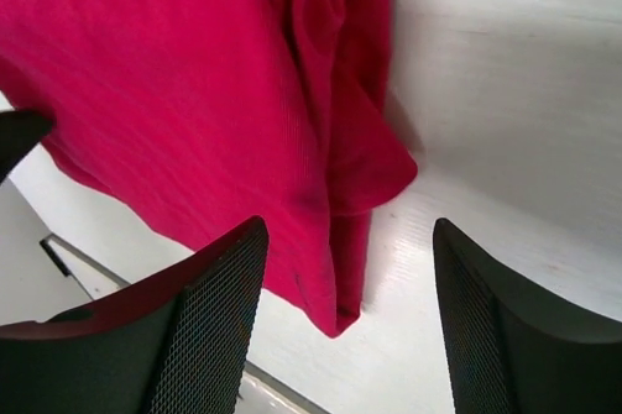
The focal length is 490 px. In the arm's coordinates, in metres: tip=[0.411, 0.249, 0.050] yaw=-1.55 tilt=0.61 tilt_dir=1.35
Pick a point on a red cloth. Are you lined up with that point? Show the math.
Red cloth: at (193, 16)
Where the gripper would land if lowered vertically: (393, 178)
Gap right in the image ~ -0.044 m
Gap up in the image ~ 0.059 m
Image right, in the arm's axes = (cos(yaw), sin(yaw)) = (cos(-1.55), sin(-1.55)) = (0.021, -1.000)
Image up, in the arm's axes = (-sin(yaw), cos(yaw)) = (1.000, 0.021)
Move = gap right * image right + gap up * image up = -0.044 * (0.021, -1.000) + 0.059 * (1.000, 0.021) = (0.058, 0.045) m
Target = tip + move = (0.411, 0.249) + (0.058, 0.045) = (0.469, 0.294) m
Distance to move = sqrt(0.058**2 + 0.045**2) = 0.073 m
Lined up (within 0.02 m)? 0.073 >= 0.02, so no
